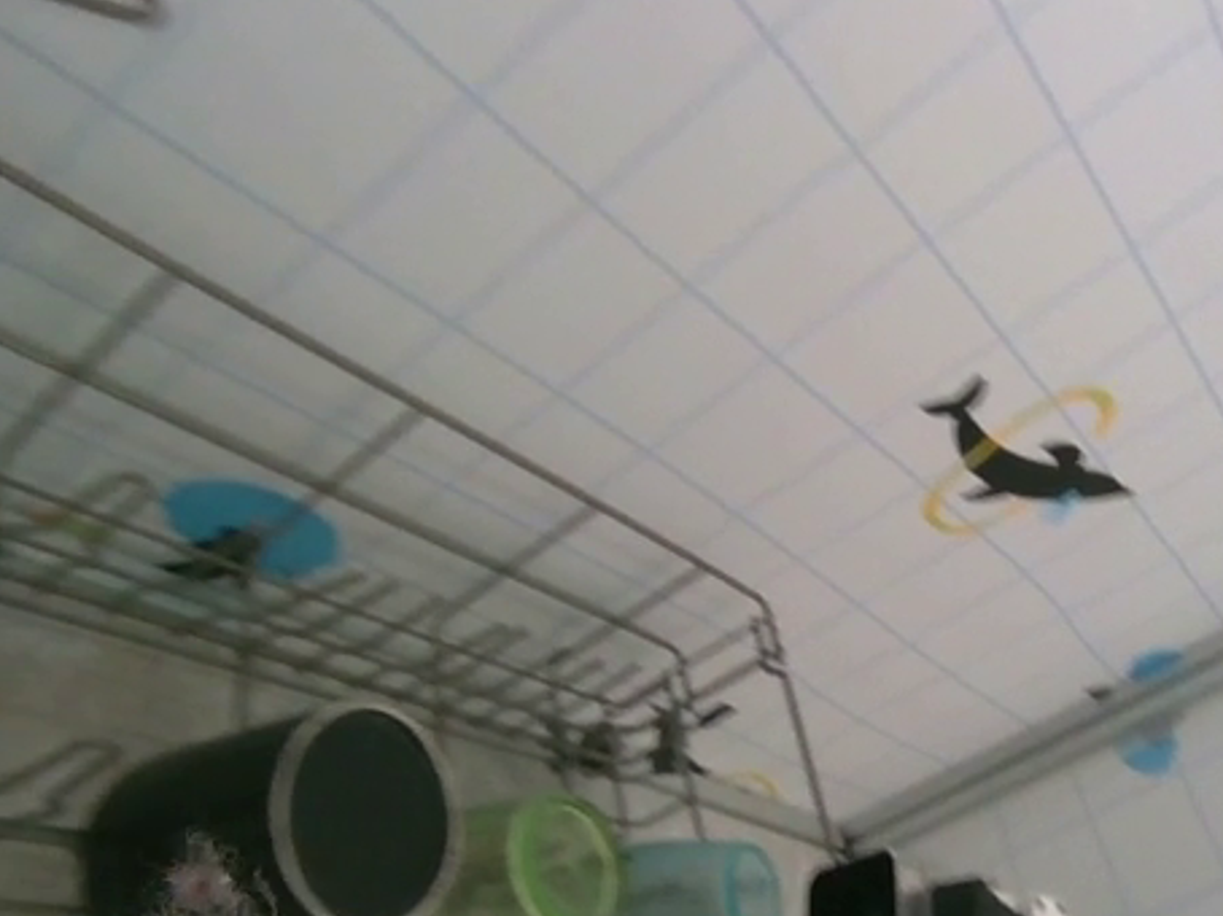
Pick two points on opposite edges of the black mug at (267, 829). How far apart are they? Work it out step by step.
Real size ≈ 12.2 cm
Opposite edges: (103, 803), (460, 861)
Apparent size = √((460 − 103)² + (861 − 803)²) = 362 px
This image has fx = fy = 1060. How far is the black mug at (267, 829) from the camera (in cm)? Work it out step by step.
Depth = focal length × real size ÷ apparent size = 1060 × 12.2 ÷ 362 = 35.7 cm
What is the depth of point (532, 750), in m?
0.633
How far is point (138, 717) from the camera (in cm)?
43.2
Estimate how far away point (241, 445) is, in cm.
47.3
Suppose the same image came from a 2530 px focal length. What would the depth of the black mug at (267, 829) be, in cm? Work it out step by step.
Depth = focal length × real size ÷ apparent size = 2530 × 12.2 ÷ 362 = 85.3 cm
